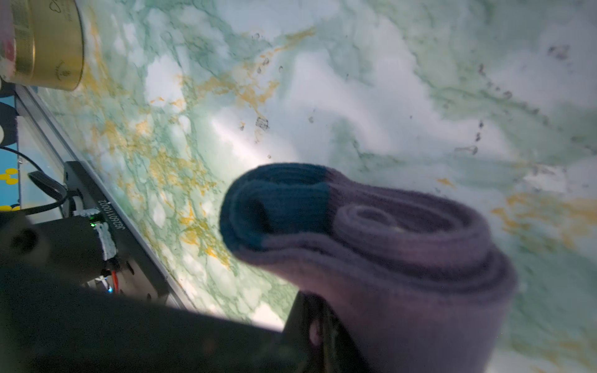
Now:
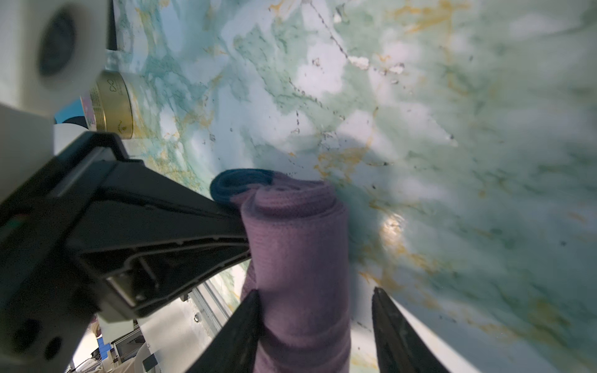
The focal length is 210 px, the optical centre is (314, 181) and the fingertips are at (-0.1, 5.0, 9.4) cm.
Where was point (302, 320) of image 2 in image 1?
out of view
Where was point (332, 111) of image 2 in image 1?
[570, 136]
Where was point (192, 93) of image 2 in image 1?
[233, 47]
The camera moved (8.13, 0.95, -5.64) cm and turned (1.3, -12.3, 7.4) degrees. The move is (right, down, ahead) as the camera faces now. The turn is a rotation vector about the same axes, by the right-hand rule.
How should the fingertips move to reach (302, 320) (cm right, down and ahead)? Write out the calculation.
In image 1: out of view, so can't triangulate
Estimated depth ≈ 8.3 cm
Right of the camera ≈ -0.5 cm
Down from the camera ≈ 5.2 cm
Offset = (right, down, depth) - fingertips = (-0.5, 5.2, 8.3) - (-0.1, 5.0, 9.4) = (-0.4, 0.2, -1.1) cm
If I closed now, would that point be between the fingertips? yes
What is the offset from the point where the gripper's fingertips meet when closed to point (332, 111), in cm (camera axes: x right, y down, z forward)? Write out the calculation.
In image 1: (570, 136)
Lens distortion: small
Without the rotation = (570, 136) rotated by (-1.3, 12.3, -7.4) degrees = (709, 76)
Parallax in x = 709 - 332 = 377 px
Pixels from centre = 709 - 314 = 395 px
Depth = (focal length · move right - pixels from centre · move ahead) / parallax = (210 · 8.13 - 395 · (-5.64)) / 377 = (1707.3 - (-2227.8)) / 377 = 3935.1 / 377 = 10.4 cm
Right of the camera ≈ 0.9 cm
Down from the camera ≈ -3.3 cm
Offset = (right, down, depth) - fingertips = (0.9, -3.3, 10.4) - (-0.1, 5.0, 9.4) = (1.0, -8.3, 1.0) cm
If I closed now, would that point be between the fingertips? no
